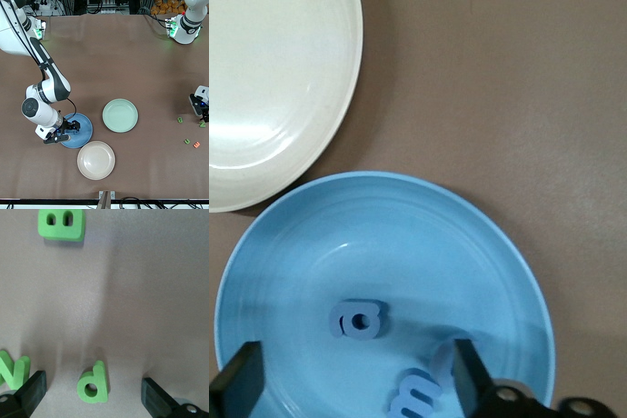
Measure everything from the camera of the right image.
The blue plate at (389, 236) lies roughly 3 inches from the fingertips.
